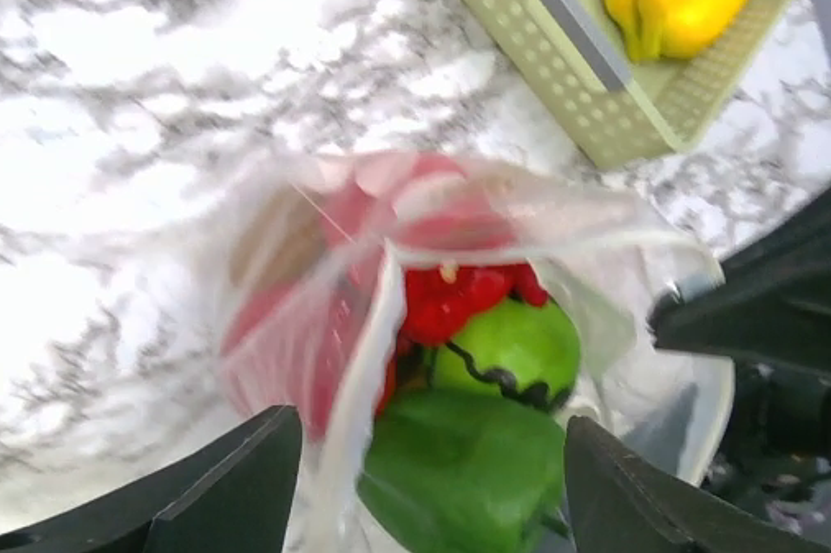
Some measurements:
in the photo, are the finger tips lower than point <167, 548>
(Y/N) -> N.
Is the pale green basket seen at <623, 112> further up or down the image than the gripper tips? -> In the image, the pale green basket seen at <623, 112> appears further up.
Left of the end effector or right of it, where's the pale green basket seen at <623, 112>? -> That's right.
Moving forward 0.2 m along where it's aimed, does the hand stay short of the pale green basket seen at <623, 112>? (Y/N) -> Y
